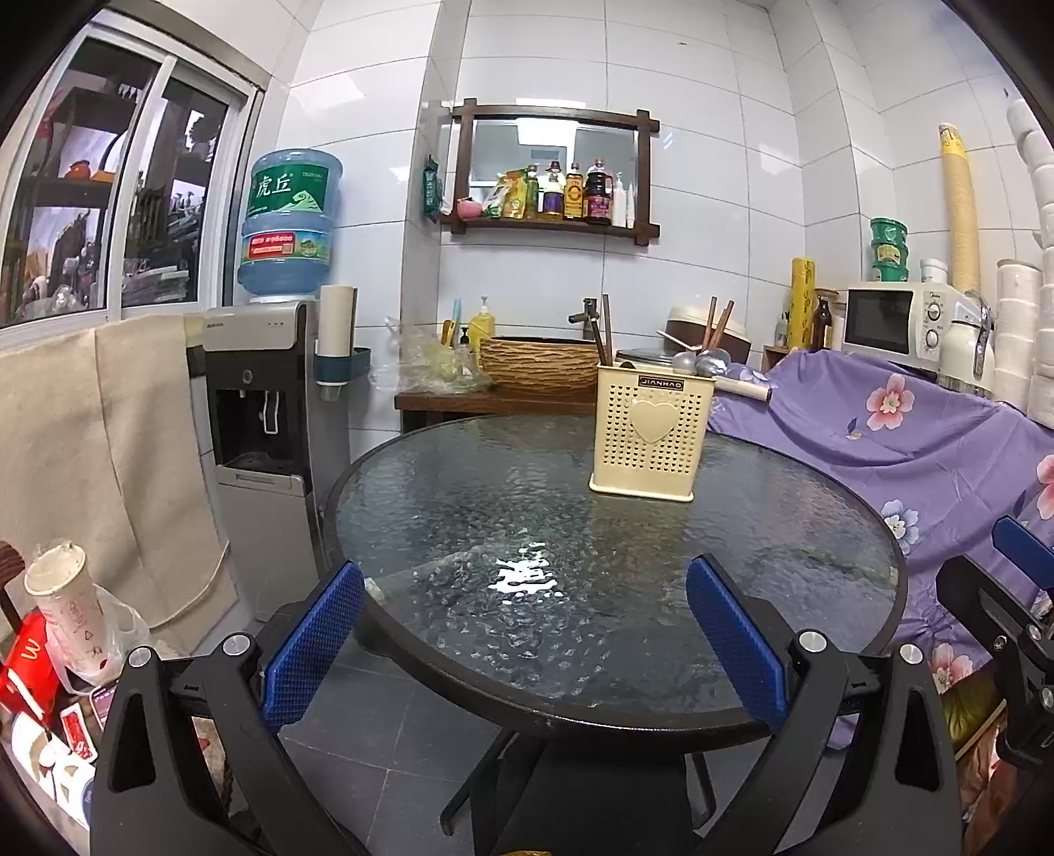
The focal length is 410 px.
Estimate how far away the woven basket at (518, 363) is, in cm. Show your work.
True span ≈ 14.4 cm
Edges: (537, 392), (540, 337)
Span in pixels = √((540 − 537)² + (392 − 337)²) = 55 px
Depth = focal length × true span ÷ span in pixels = 410 × 14.4 ÷ 55 = 107.3 cm
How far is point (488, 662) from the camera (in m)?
0.230
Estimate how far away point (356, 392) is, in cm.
108.4
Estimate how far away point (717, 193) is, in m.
1.224
